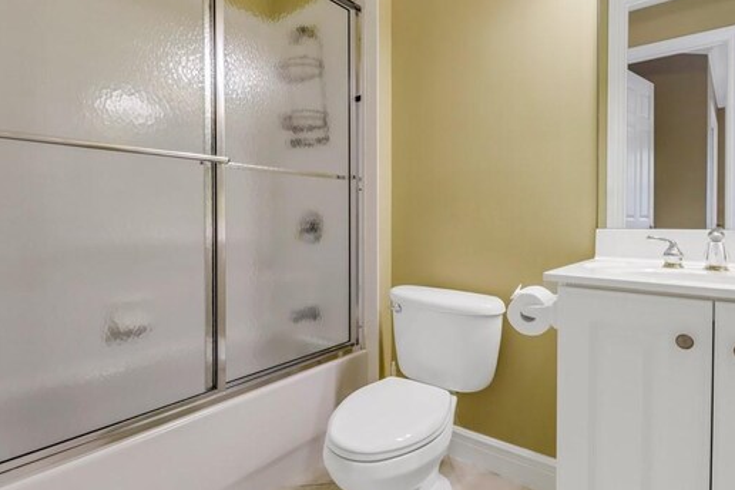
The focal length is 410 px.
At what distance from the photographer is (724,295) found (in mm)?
753

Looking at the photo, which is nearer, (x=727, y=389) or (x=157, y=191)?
(x=727, y=389)

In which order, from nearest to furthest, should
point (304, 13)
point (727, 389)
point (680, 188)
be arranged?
1. point (727, 389)
2. point (680, 188)
3. point (304, 13)

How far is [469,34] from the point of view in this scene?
5.16 ft

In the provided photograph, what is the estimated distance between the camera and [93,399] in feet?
4.24

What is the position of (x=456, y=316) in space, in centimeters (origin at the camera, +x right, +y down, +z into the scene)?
(32, 25, 143)

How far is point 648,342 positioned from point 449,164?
3.34 ft

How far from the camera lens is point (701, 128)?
1172 mm

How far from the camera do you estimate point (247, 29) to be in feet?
5.03

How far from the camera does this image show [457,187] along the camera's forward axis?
64.4 inches

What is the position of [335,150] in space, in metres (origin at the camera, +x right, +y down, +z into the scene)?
(-0.14, -0.43, 1.84)

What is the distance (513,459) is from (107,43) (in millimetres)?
2018

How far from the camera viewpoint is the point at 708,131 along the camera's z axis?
1.16m

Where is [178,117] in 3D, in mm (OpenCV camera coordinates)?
(-642, -437, 1402)

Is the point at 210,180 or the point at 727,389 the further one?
the point at 210,180

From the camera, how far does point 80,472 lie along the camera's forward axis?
1.07 metres

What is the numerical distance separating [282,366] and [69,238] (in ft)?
2.74

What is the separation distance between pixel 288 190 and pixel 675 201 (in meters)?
1.39

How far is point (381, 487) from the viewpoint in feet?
3.50

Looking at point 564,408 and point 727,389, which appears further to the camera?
point 564,408

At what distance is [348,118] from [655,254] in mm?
1310

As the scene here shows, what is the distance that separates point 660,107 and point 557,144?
12.3 inches

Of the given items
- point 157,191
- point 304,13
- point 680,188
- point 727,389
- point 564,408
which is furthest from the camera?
point 304,13
